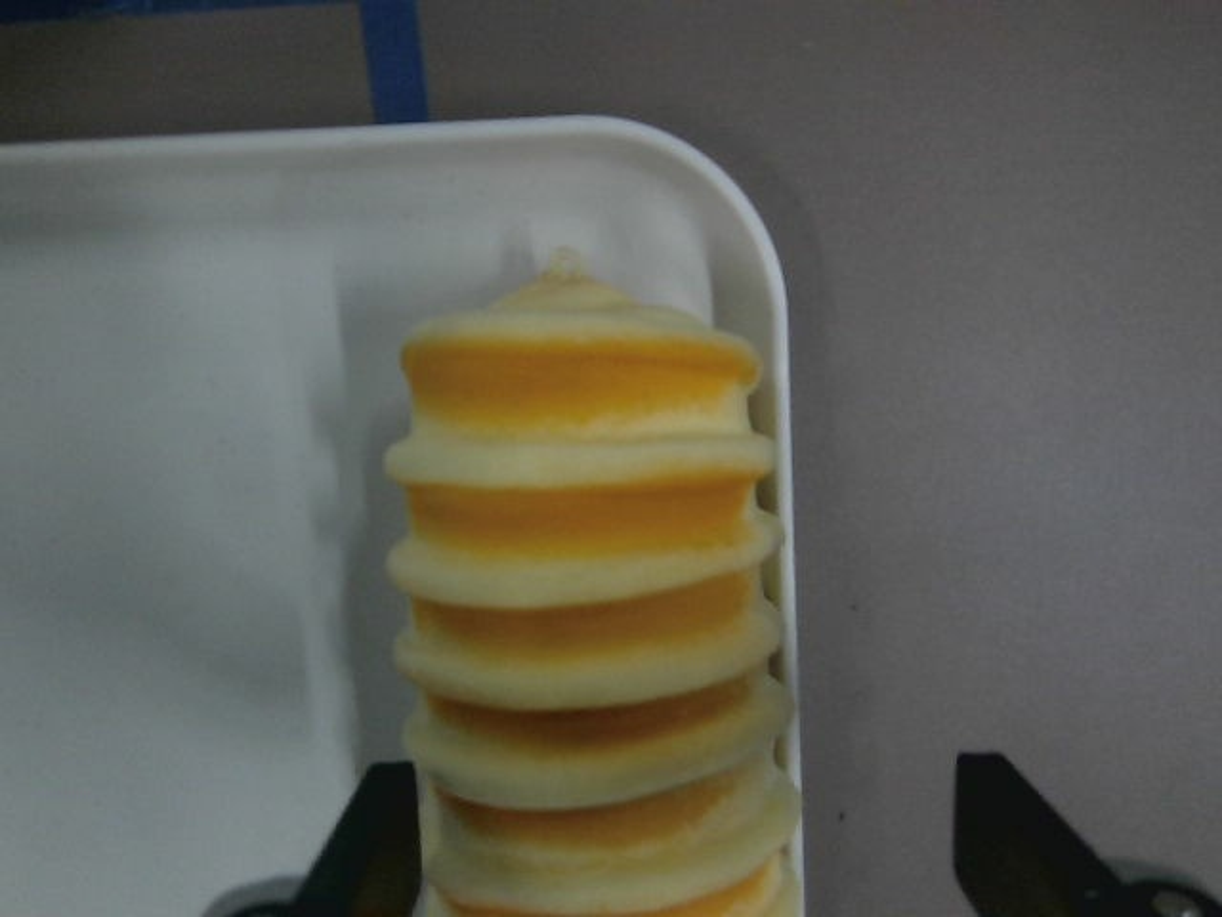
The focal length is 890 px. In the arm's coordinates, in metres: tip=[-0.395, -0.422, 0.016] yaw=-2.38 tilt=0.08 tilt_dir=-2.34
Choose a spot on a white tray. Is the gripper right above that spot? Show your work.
White tray: pixel (214, 297)
Where the gripper would land: (680, 778)
Offset right in the picture ≈ -0.081 m
Offset up in the picture ≈ 0.088 m
Picture right, in the arm's axes = (cos(yaw), sin(yaw)) = (cos(-2.38), sin(-2.38)) = (-0.724, -0.690)
Picture up, in the arm's axes = (-sin(yaw), cos(yaw)) = (0.690, -0.724)
Move = offset right * picture right + offset up * picture up = -0.081 * (-0.724, -0.690) + 0.088 * (0.690, -0.724) = (0.119, -0.008) m
Target = tip + move = (-0.395, -0.422) + (0.119, -0.008) = (-0.276, -0.430) m
Distance to move = sqrt(0.119^2 + (-0.008)^2) = 0.119 m
Lined up (within 0.02 m)? 0.119 >= 0.02, so no
